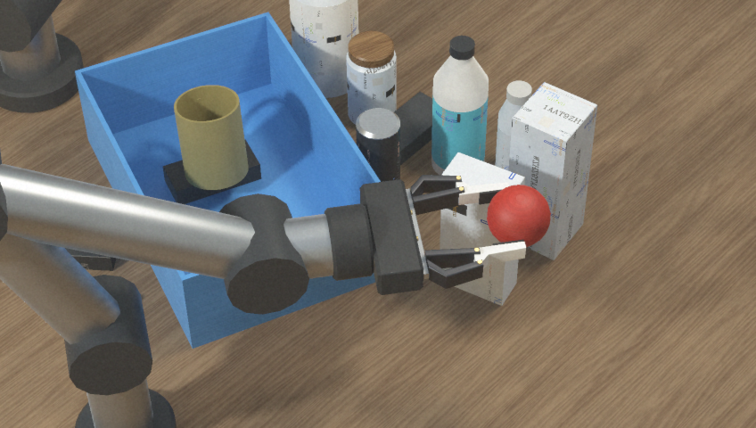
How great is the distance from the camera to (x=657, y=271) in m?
1.924

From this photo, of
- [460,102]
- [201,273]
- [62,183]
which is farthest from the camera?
[460,102]

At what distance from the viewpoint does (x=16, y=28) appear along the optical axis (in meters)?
2.019

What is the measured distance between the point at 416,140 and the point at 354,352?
33.4cm

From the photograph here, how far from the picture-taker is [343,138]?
1.924 m

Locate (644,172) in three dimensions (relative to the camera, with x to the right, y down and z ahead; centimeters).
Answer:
(33.6, -5.2, 203.7)

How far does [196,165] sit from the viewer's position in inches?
76.67

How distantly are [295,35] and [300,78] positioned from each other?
97mm

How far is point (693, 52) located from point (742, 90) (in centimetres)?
9.5

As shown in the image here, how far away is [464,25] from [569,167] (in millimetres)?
460

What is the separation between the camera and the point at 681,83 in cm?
215.0

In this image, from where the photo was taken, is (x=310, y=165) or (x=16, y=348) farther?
(x=310, y=165)

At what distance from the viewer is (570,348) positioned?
6.058 ft

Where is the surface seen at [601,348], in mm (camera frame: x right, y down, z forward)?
(256, 154, 1846)

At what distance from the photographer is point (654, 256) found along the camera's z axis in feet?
6.368

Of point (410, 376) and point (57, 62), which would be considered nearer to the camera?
point (410, 376)

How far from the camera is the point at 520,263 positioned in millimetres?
1935
